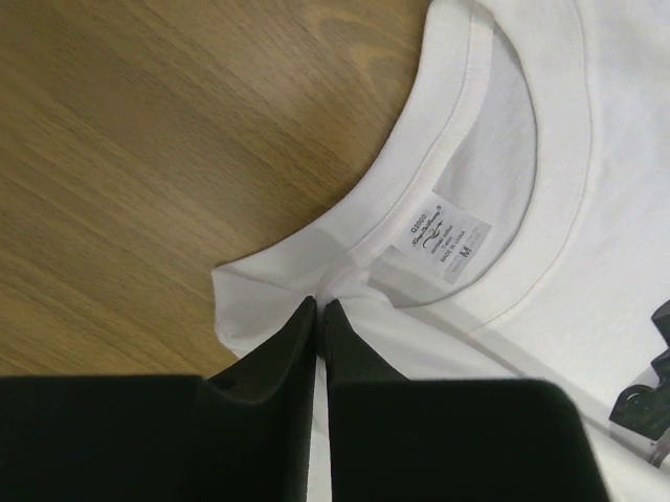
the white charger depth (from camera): not visible
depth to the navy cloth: not in the image
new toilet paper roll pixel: can't see any new toilet paper roll
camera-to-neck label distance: 17.6 cm
